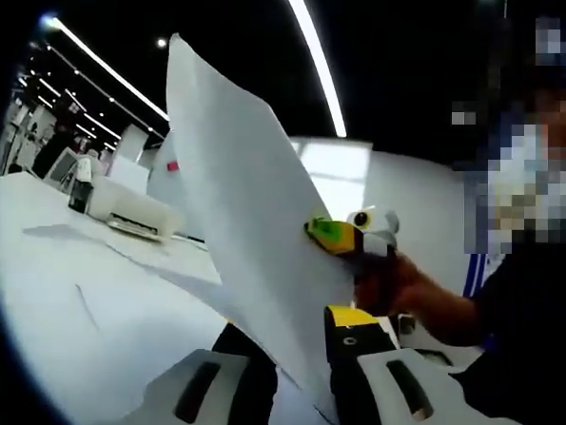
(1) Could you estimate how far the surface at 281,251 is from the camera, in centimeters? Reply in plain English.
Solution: The camera's distance to the surface at 281,251 comes out to 12.9 cm.
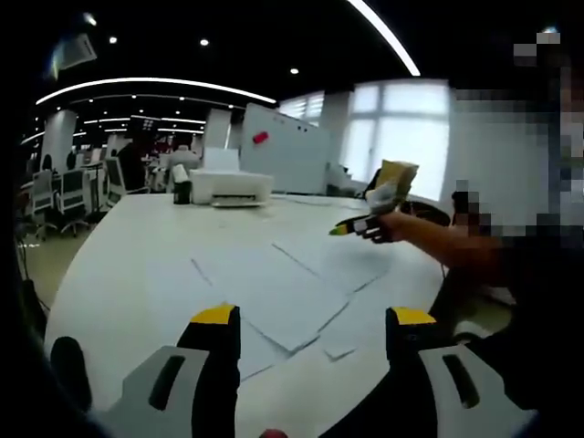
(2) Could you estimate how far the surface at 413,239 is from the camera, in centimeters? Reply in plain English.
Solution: The camera's distance to the surface at 413,239 comes out to 43.7 cm.
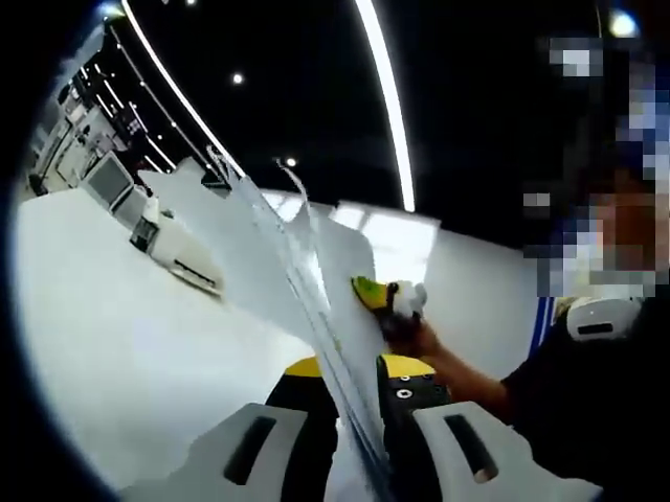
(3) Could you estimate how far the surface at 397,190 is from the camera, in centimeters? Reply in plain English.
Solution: The camera's distance to the surface at 397,190 comes out to 326.1 cm.
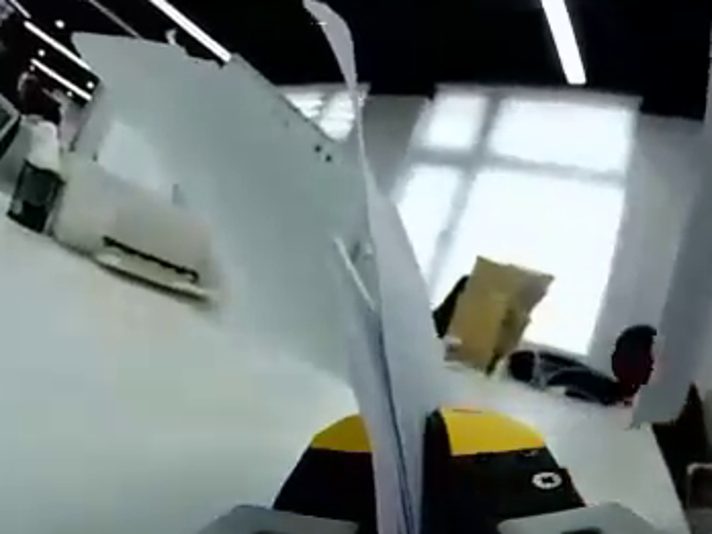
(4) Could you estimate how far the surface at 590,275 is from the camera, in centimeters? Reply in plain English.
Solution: The camera's distance to the surface at 590,275 comes out to 229.8 cm.
